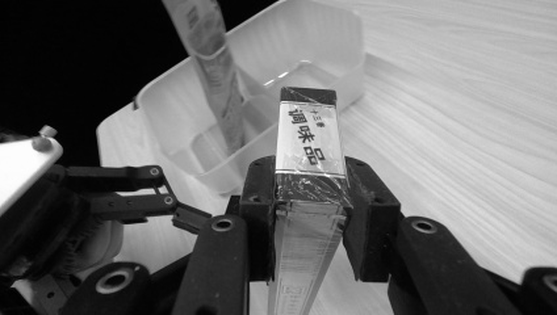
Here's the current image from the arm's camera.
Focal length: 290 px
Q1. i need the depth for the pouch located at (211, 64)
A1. approximately 232 mm

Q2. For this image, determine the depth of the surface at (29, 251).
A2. approximately 150 mm

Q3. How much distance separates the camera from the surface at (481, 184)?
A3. approximately 232 mm

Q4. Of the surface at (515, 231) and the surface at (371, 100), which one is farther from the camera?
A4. the surface at (371, 100)

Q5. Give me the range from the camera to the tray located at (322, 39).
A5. approximately 366 mm

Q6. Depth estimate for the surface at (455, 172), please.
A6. approximately 246 mm

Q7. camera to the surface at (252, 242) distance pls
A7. approximately 74 mm

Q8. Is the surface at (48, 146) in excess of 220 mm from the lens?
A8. nope

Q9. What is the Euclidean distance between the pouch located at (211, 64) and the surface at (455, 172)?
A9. approximately 226 mm

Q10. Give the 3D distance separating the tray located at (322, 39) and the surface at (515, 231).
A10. approximately 285 mm

